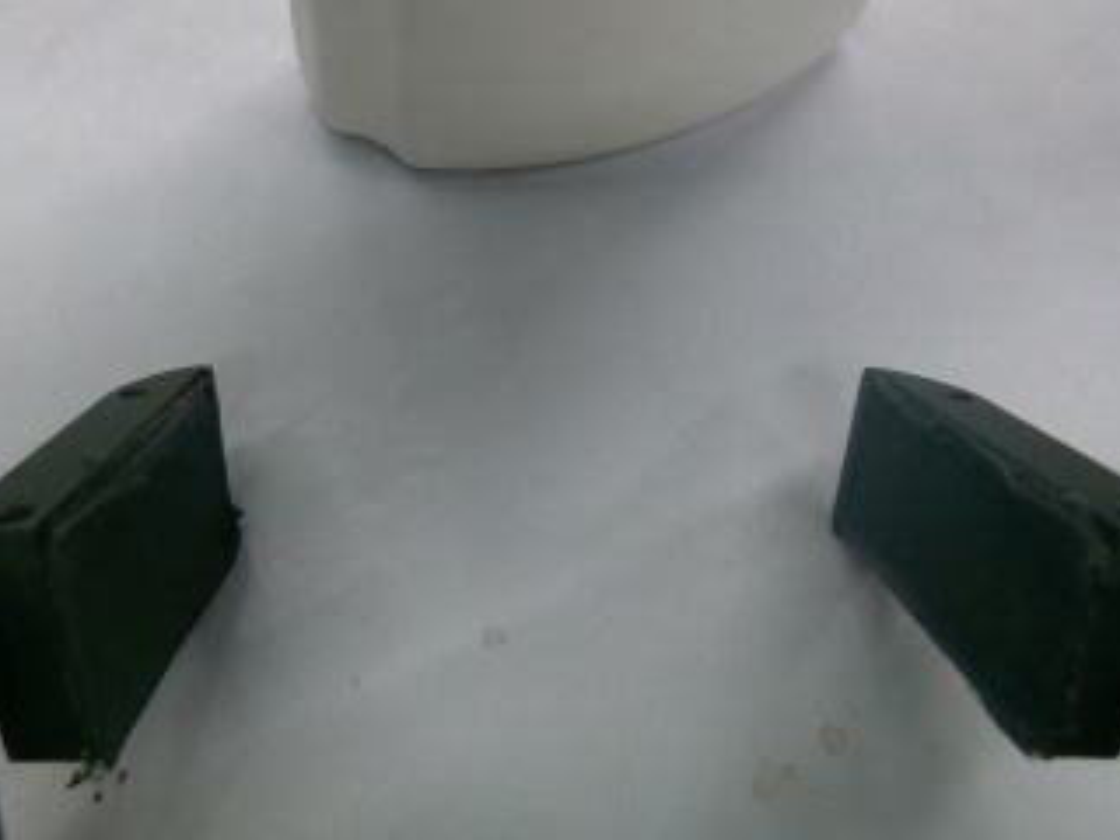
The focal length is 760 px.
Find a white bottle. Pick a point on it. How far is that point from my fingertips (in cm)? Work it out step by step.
Where the fingertips would meet: at (551, 470), depth ≈ 11.4 cm
White bottle: at (484, 82), depth ≈ 11.0 cm
Forward = object depth - fingertip depth = 11.0 - 11.4 = -0.4 cm
Right of the fingertips ≈ -1.0 cm
Down from the fingertips ≈ -5.7 cm
Distance = sqrt(forward^2 + right^2 + down^2) = sqrt((-0.4)^2 + (-1.0)^2 + (-5.7)^2) = 5.8 cm
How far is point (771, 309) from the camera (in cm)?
11.7
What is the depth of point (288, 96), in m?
0.133
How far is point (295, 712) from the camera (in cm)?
9.2
